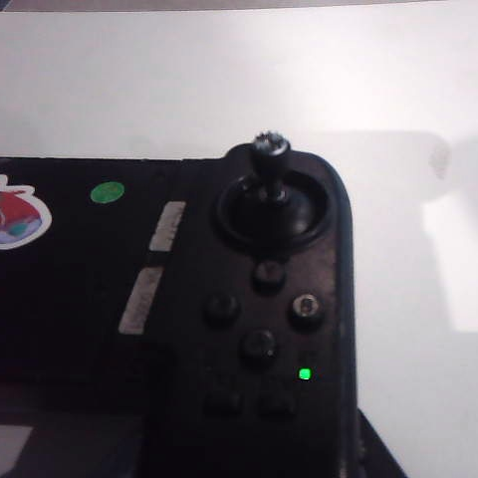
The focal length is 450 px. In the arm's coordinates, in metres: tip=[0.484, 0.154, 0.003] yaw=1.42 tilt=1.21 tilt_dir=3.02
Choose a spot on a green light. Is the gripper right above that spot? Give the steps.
Green light: at (303, 374)
Spot straight below the gripper: (256, 413)
Gap right in the picture ≈ 0.011 m
Gap up in the picture ≈ 0.004 m
Picture right, in the arm's axes = (cos(yaw), sin(yaw)) = (cos(1.42), sin(1.42)) = (0.150, 0.989)
Picture up, in the arm's axes = (-sin(yaw), cos(yaw)) = (-0.989, 0.150)
Move = gap right * picture right + gap up * picture up = 0.011 * (0.150, 0.989) + 0.004 * (-0.989, 0.150) = (-0.002, 0.011) m
Target = tip + move = (0.484, 0.154) + (-0.002, 0.011) = (0.482, 0.165) m
Distance to move = sqrt((-0.002)^2 + 0.011^2) = 0.011 m
Lined up (within 0.02 m)? 0.011 < 0.02, so yes
